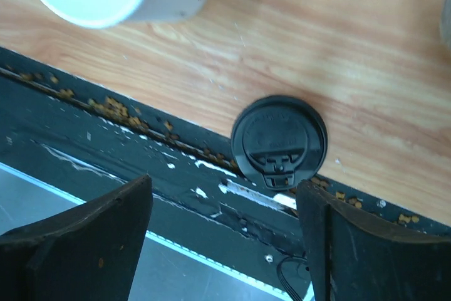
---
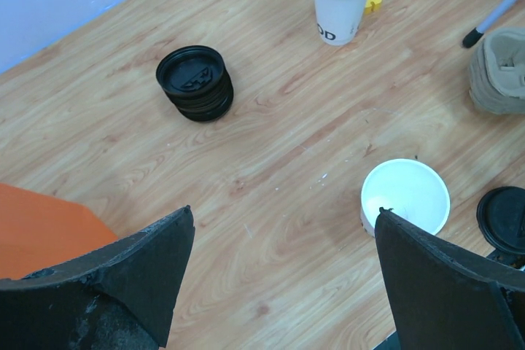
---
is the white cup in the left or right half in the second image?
right
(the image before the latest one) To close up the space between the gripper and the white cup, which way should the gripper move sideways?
left
